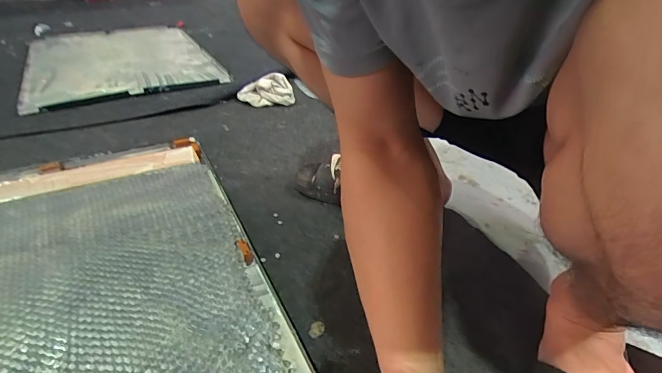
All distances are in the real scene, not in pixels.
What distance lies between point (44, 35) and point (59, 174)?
0.981 meters

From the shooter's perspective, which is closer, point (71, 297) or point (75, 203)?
point (71, 297)

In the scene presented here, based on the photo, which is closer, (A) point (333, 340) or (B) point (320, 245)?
(A) point (333, 340)

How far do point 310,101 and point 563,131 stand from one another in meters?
0.892

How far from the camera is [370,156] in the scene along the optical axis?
0.364 metres

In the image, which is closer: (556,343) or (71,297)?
(556,343)

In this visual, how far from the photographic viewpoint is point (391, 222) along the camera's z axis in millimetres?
342

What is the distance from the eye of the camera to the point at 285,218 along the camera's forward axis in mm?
690

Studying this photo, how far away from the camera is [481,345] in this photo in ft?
1.619

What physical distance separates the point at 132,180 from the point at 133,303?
0.284 meters

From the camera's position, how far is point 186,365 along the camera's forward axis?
1.499ft

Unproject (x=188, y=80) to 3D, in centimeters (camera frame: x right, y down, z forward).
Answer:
(-42.5, -31.7, 118.8)

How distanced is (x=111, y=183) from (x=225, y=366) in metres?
0.433

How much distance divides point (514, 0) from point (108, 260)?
1.948ft

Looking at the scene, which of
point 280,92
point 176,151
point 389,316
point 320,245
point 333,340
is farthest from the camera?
point 280,92

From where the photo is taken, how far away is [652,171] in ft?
0.453

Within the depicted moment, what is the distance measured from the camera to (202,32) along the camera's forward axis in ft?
5.078

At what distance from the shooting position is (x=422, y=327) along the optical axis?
1.007 feet

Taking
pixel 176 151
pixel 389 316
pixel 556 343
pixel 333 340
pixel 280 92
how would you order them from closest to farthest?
pixel 389 316, pixel 556 343, pixel 333 340, pixel 176 151, pixel 280 92

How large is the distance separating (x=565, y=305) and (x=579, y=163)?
296 millimetres

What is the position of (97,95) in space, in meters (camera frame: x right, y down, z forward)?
(-0.613, -0.239, 1.044)

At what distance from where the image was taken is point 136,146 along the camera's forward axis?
85.6 cm

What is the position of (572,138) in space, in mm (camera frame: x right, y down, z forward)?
(122, -24, 202)
